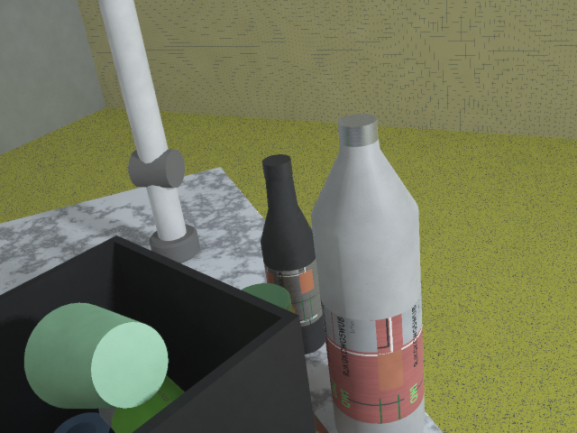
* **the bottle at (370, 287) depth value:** 19 in
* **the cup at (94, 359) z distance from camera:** 17 in
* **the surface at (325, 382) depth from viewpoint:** 26 in
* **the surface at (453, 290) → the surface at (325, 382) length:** 59 in
